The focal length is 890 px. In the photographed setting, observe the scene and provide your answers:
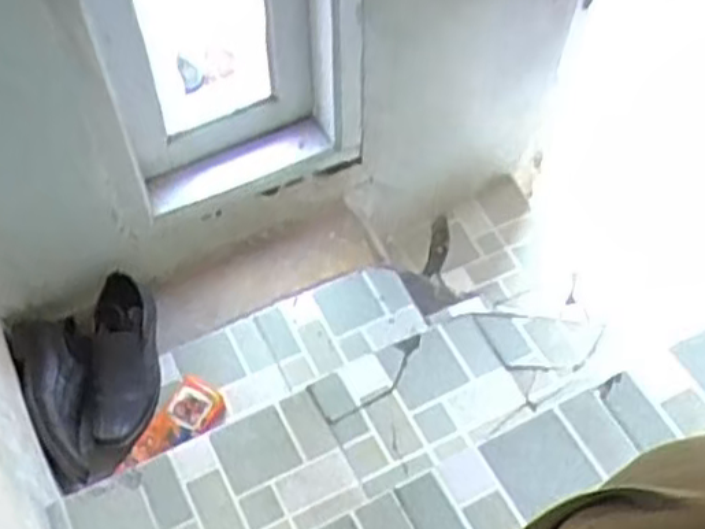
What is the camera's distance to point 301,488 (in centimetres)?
114.0

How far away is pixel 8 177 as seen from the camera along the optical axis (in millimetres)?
1288

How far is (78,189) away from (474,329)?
2.024ft

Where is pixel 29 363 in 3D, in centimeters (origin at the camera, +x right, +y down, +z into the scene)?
(-46.8, 14.4, 127.4)

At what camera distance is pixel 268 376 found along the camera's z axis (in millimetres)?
1407

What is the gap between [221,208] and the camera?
1.526 m

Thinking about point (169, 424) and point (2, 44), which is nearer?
point (2, 44)

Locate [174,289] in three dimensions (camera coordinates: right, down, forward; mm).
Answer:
(-291, 41, 1446)

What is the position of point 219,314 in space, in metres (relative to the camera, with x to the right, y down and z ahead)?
(-0.222, 0.084, 1.486)

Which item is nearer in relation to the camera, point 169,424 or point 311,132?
point 169,424

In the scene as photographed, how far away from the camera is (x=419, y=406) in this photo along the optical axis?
46.66 inches

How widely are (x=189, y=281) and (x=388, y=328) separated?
0.340 metres

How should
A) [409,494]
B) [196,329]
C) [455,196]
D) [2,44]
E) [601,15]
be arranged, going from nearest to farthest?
[601,15], [409,494], [2,44], [196,329], [455,196]

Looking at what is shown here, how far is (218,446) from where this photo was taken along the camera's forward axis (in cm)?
116.4

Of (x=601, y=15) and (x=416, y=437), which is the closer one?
(x=601, y=15)

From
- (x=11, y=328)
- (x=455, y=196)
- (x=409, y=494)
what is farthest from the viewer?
(x=455, y=196)

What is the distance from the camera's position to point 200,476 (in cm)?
113.8

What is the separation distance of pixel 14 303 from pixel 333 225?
1.869 ft

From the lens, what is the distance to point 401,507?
92.3 centimetres

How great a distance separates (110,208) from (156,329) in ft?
0.695

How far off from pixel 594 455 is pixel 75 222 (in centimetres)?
85.0

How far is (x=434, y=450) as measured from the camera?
1153 millimetres

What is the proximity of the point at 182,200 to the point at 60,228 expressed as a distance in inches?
8.51
